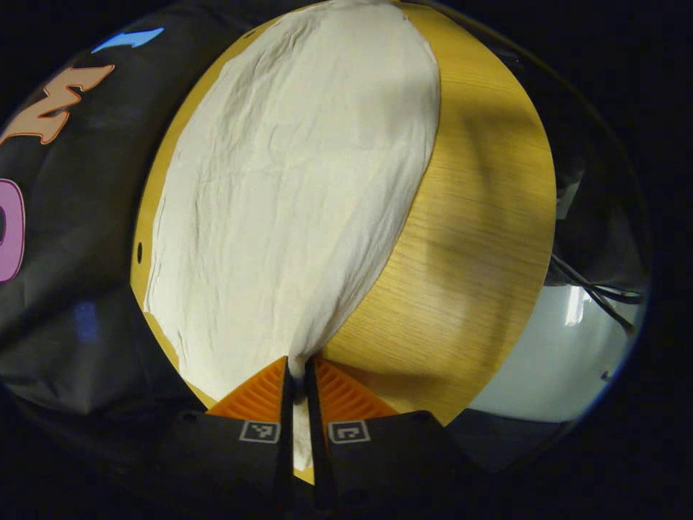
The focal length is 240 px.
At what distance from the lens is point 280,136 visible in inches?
5.65

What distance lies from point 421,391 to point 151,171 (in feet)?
2.322

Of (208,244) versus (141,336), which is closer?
(208,244)

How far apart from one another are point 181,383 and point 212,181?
0.724 metres

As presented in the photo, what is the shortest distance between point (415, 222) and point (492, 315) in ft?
0.200

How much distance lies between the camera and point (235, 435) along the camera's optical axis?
45 millimetres

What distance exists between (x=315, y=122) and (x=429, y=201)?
0.318ft

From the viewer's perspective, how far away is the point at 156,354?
449 millimetres

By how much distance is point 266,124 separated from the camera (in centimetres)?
15.3

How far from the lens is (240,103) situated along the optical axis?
6.12 inches

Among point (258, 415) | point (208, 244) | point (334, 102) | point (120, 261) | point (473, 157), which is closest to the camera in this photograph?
point (258, 415)

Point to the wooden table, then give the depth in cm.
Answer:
[478, 239], 9.2 cm

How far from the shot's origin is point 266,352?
140mm

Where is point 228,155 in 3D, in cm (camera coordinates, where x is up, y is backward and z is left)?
(10.5, -16.3, 9.8)

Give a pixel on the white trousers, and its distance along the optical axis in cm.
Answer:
[291, 196], 13.5 cm

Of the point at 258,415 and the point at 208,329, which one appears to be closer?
the point at 258,415

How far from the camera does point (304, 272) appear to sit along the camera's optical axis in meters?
0.128

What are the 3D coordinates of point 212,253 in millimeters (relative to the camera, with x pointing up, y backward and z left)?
(7, -171, 112)

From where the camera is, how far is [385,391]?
10.7 centimetres
